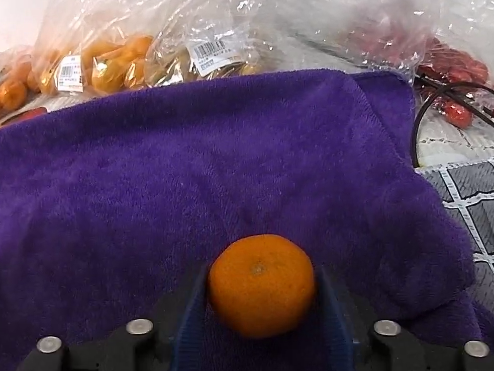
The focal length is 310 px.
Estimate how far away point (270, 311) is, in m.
0.095
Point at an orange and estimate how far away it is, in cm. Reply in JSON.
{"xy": [261, 286], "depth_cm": 9.7}
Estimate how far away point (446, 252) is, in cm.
9.4
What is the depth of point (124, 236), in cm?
15.2
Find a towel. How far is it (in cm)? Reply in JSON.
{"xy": [85, 211], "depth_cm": 16.5}
